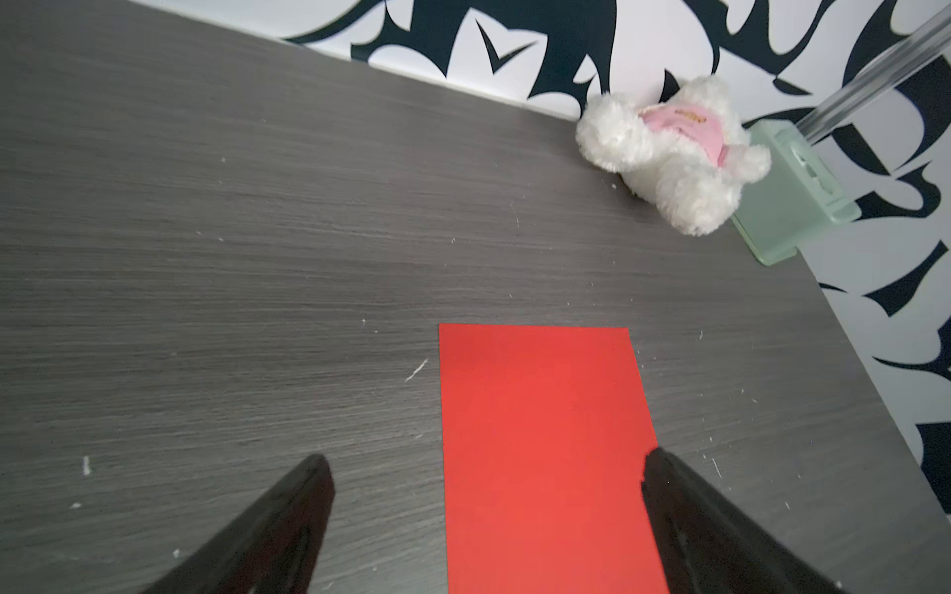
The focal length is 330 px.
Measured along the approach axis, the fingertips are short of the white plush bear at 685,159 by 331 mm.
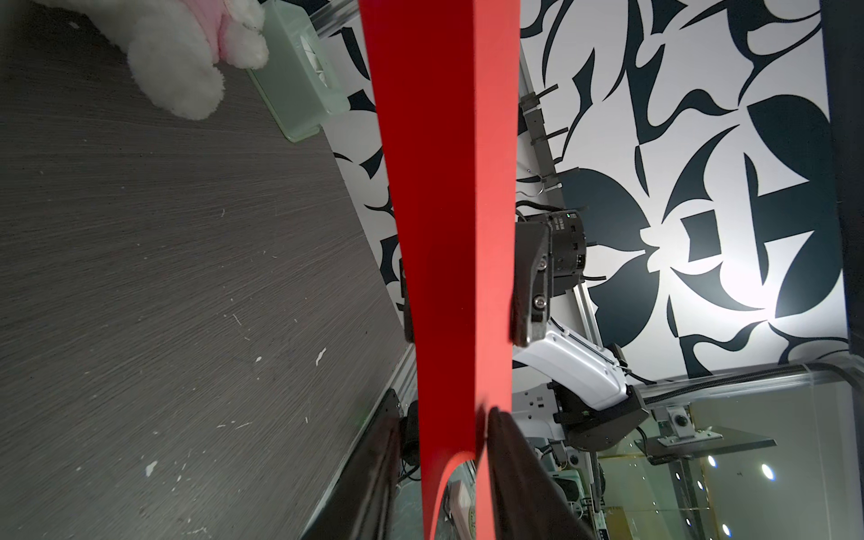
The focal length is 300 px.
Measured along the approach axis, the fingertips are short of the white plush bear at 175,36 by 302 mm.
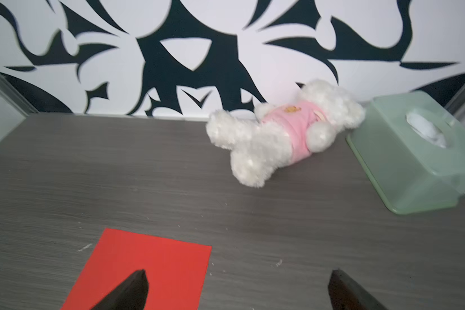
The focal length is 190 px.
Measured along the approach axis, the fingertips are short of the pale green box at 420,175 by 188 mm.
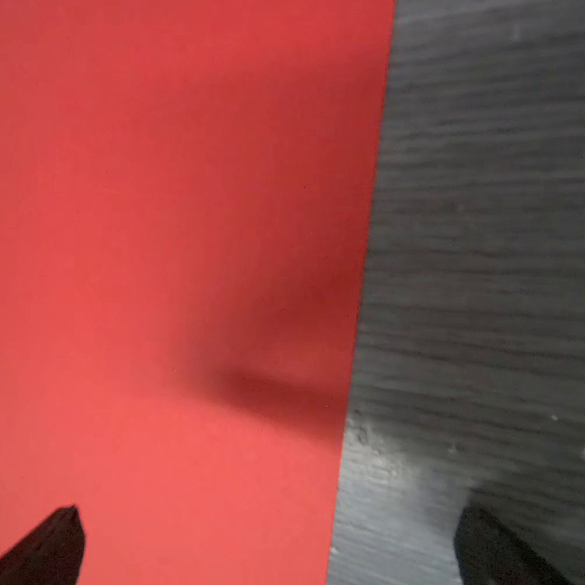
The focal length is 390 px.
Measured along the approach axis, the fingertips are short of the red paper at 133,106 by 59 mm.
